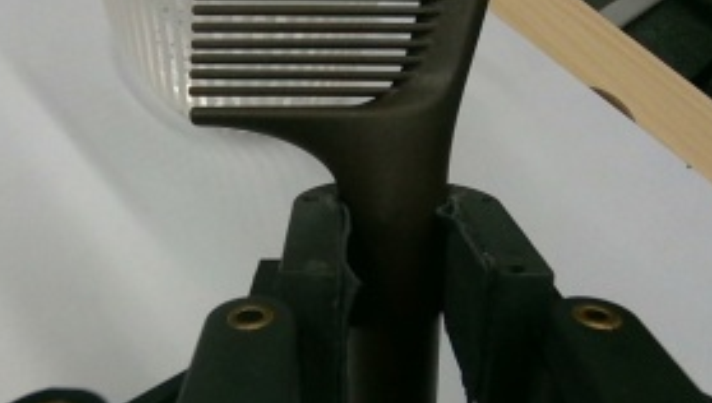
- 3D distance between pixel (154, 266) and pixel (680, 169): 0.266m
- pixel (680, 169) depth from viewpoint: 0.294m
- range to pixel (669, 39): 1.359m
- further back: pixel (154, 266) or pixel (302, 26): Pixel (154, 266)
